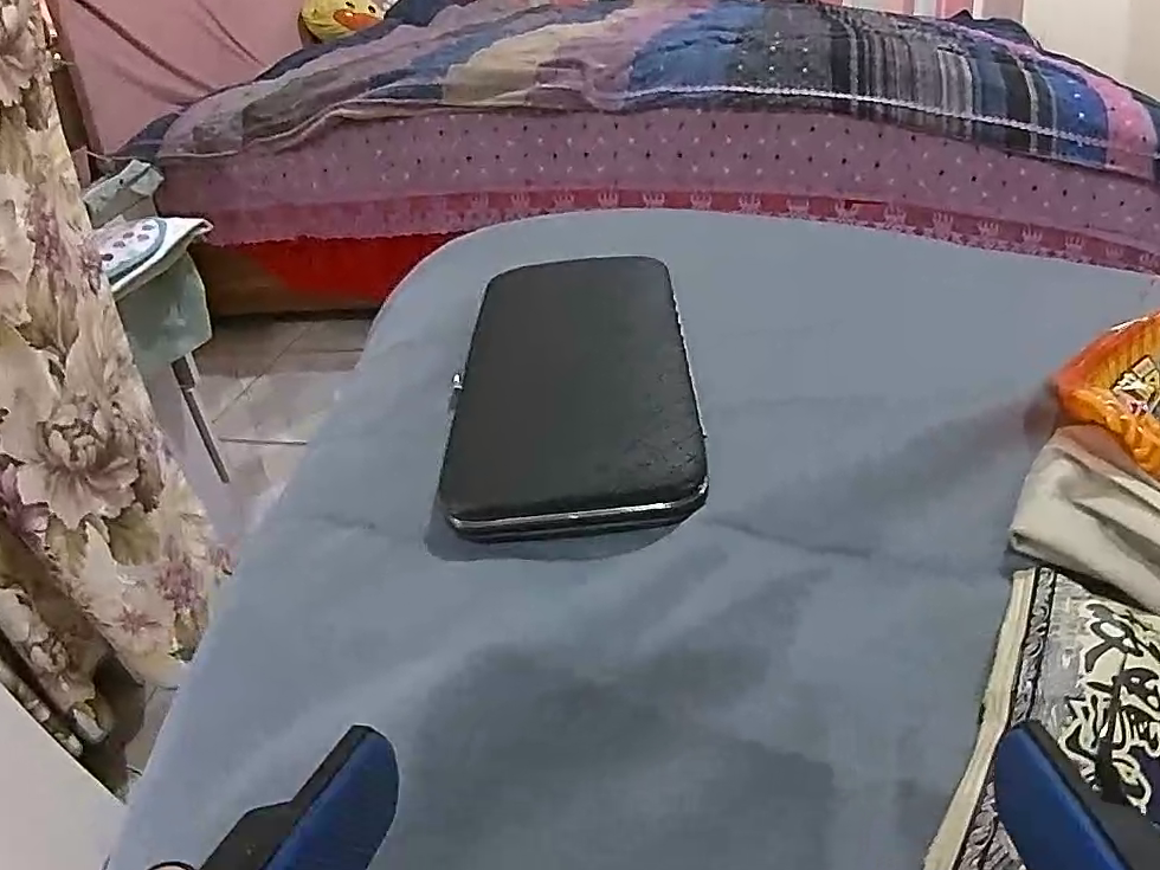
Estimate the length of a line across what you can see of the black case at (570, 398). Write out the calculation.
Actual span ≈ 8.1 cm
Endpoints: (452, 409), (694, 387)
Apparent span = sqrt((694 - 452)^2 + (409 - 387)^2) = 243 px
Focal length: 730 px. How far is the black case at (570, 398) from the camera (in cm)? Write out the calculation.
Distance from the camera = focal length * actual span / apparent span = 730 * 8.1 / 243 = 24.3 cm
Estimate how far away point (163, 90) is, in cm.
115.9
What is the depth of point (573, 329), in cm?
26.7
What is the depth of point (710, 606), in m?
0.181
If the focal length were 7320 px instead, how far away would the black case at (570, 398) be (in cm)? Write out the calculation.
Distance from the camera = focal length * actual span / apparent span = 7320 * 8.1 / 243 = 244.0 cm
